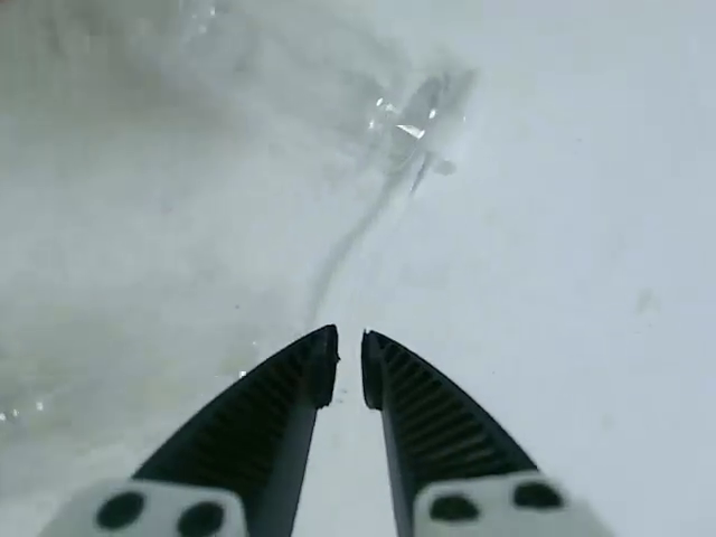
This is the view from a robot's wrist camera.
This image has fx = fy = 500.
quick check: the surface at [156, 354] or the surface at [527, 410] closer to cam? The surface at [156, 354]
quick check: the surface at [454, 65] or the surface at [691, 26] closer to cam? The surface at [454, 65]
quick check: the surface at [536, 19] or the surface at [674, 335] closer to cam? The surface at [536, 19]
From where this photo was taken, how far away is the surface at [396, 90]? 21.9 cm
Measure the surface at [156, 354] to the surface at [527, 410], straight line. 18.5 cm
